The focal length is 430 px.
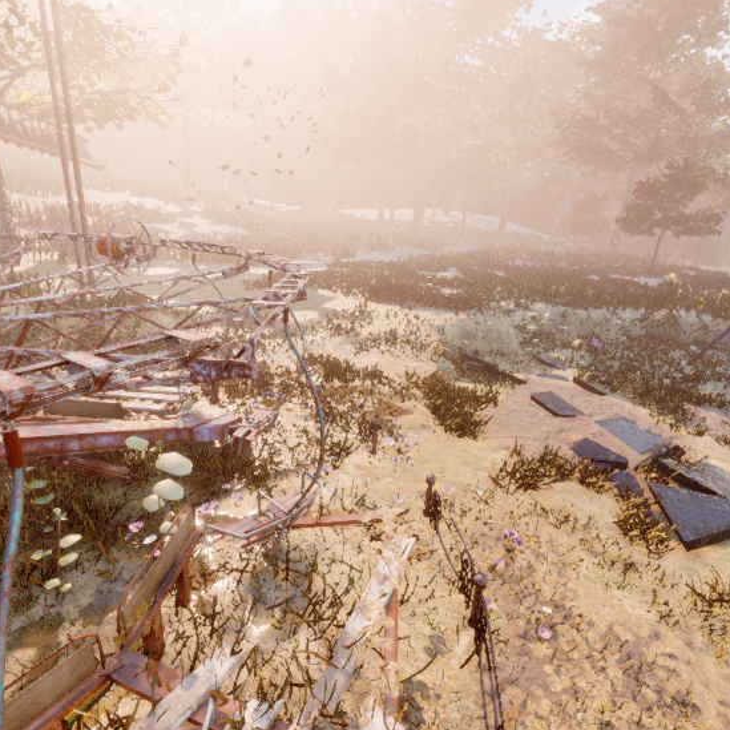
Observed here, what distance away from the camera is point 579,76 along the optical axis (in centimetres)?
6328

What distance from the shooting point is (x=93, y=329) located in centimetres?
1298

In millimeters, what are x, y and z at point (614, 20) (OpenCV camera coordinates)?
(23780, -32900, 40326)

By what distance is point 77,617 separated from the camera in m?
5.03

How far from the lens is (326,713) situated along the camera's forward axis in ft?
11.9

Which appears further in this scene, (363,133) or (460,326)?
(363,133)

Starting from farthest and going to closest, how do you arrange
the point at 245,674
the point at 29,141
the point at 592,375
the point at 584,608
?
1. the point at 29,141
2. the point at 592,375
3. the point at 584,608
4. the point at 245,674

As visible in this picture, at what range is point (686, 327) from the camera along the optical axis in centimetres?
2050

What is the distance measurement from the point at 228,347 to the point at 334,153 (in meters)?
59.4

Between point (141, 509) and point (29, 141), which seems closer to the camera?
point (141, 509)

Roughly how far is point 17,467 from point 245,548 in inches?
126

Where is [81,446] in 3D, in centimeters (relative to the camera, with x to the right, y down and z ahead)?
(-427, 121, 630)

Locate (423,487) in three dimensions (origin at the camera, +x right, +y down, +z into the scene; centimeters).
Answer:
(105, 222, 789)

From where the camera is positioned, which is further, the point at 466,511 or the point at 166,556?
the point at 466,511

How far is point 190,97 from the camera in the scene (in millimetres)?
46412

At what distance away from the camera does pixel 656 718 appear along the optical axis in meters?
4.50

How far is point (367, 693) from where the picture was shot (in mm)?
4515

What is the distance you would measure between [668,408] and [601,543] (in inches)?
291

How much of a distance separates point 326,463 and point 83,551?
4.10 meters

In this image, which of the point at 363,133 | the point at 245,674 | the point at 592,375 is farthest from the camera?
the point at 363,133

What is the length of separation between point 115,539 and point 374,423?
4.73 m

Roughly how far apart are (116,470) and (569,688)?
6939 millimetres

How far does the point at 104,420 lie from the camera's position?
6997mm
